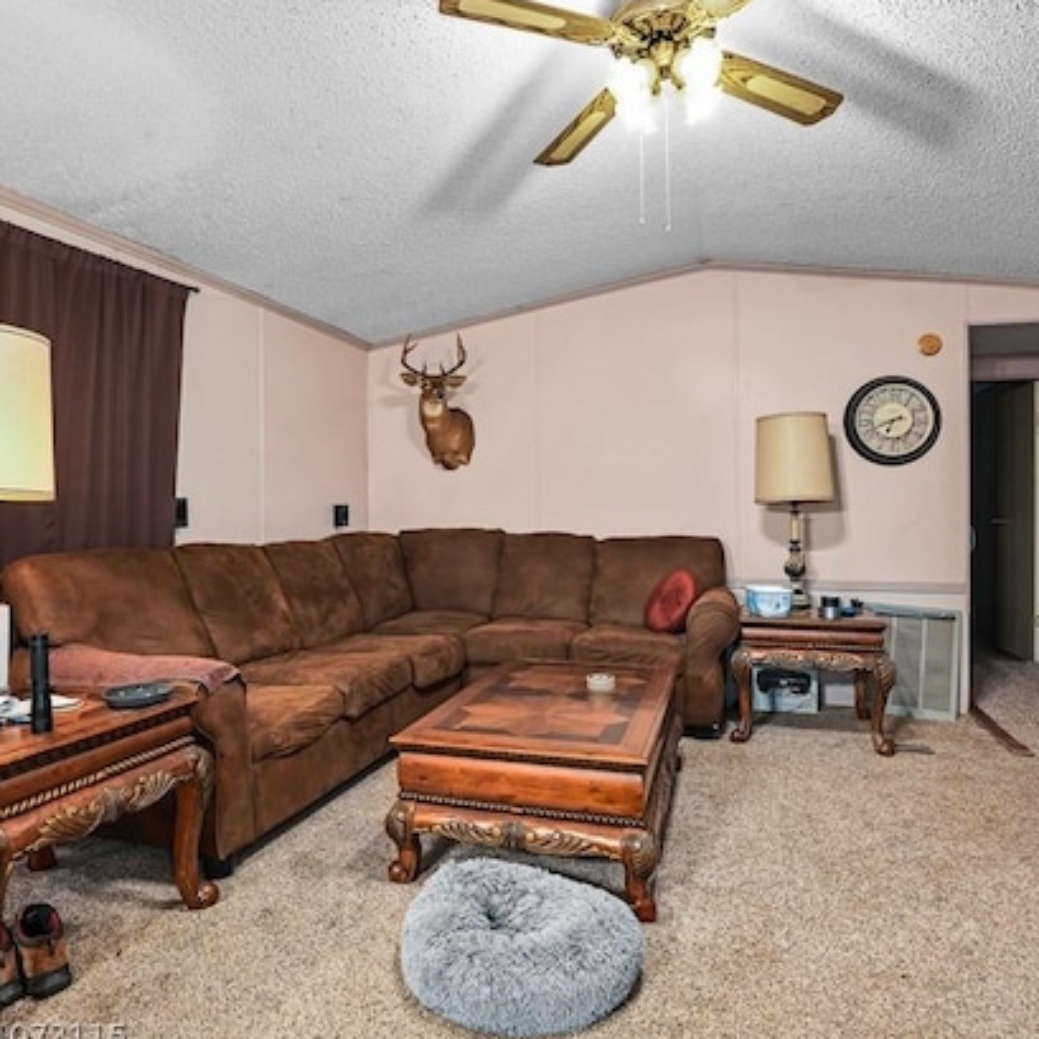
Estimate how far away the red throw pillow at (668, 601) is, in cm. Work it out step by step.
Edge pixels: (685, 569), (657, 632)
Physical size ≈ 34.5 cm
Size in pixels = √((685 − 657)² + (632 − 569)²) = 69 px
Focal length ≈ 790 px
Depth = focal length × physical size ÷ size in pixels = 790 × 34.5 ÷ 69 = 395.0 cm
